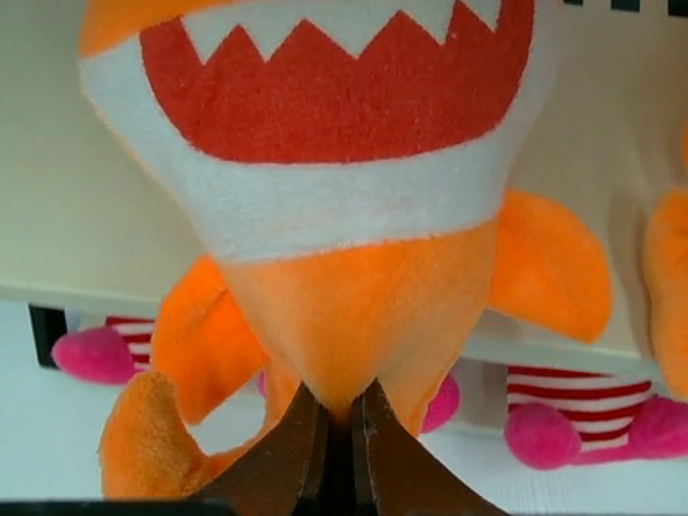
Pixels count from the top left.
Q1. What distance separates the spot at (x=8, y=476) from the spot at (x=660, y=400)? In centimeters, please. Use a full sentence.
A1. As the crow flies, the spot at (x=8, y=476) to the spot at (x=660, y=400) is 43.9 centimetres.

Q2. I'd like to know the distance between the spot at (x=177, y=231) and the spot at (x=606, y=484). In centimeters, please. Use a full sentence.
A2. distance from the spot at (x=177, y=231) to the spot at (x=606, y=484) is roughly 33.5 centimetres

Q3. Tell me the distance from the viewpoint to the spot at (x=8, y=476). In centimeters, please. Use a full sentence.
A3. The image puts the spot at (x=8, y=476) at a depth of 42.7 centimetres.

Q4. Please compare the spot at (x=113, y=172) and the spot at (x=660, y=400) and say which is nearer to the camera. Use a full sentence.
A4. Between the spot at (x=113, y=172) and the spot at (x=660, y=400), the one closer to the camera is the spot at (x=113, y=172).

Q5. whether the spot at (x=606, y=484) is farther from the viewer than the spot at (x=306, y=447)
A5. yes

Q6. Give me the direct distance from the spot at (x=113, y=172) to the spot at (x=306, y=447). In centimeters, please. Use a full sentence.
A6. The 3D distance between the spot at (x=113, y=172) and the spot at (x=306, y=447) comes to 18.5 centimetres.

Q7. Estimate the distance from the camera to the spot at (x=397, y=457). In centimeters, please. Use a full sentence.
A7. The range from the camera to the spot at (x=397, y=457) is 9.0 centimetres.

